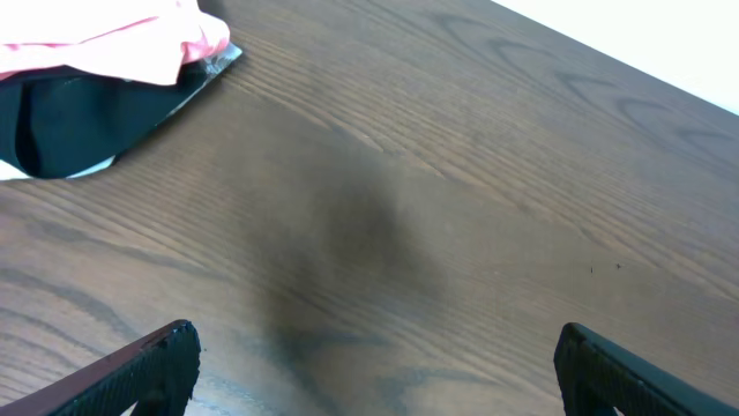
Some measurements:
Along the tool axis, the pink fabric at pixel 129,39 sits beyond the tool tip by 23.0 cm.
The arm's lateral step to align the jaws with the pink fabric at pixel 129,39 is 17.9 cm left.
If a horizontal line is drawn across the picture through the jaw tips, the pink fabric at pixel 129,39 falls above it.
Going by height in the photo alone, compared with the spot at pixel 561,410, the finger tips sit higher.
